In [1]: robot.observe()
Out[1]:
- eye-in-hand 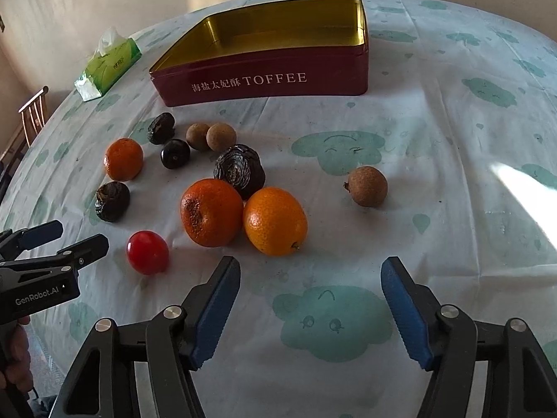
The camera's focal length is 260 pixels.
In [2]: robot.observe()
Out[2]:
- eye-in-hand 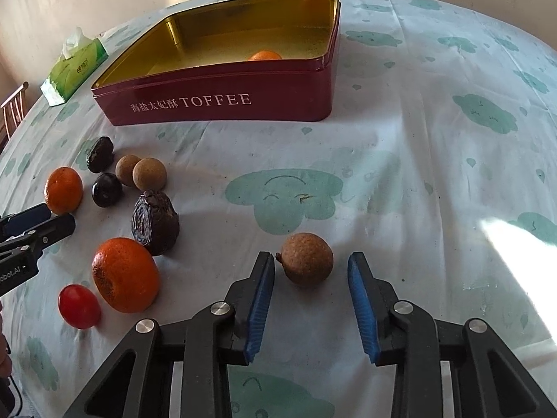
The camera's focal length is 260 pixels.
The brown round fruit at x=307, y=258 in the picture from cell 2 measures 2.4 cm across.
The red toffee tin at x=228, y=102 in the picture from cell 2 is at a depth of 17.4 cm.
